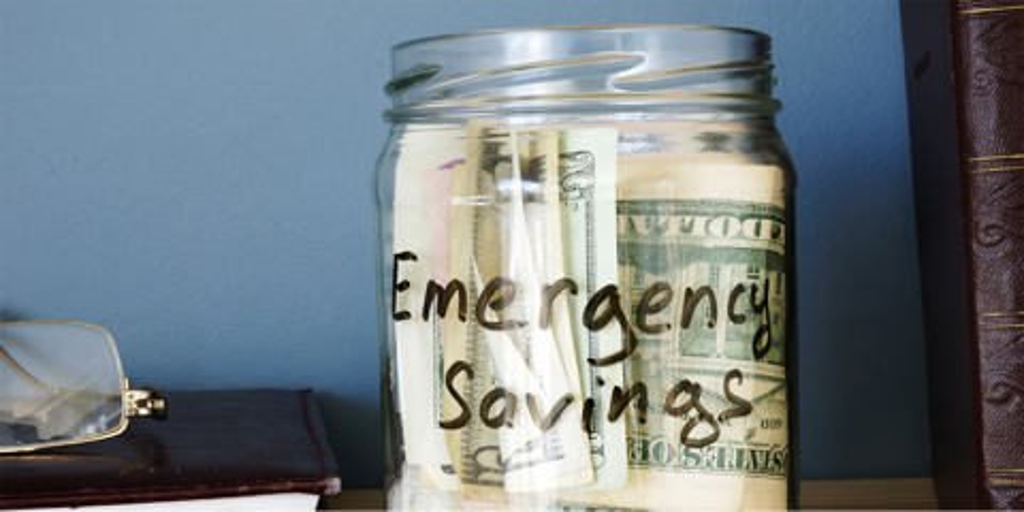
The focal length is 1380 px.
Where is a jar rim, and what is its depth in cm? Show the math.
Location: (585, 65)
Edge pixels: (393, 69), (773, 65)
Apparent size = √((773 - 393)² + (69 - 65)²) = 380 px
Actual size ≈ 7.7 cm
Distance from the camera = focal length · actual size / apparent size = 1380 · 7.7 / 380 = 28.0 cm
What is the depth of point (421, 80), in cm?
29.2
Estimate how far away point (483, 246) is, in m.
0.28
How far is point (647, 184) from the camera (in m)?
0.28
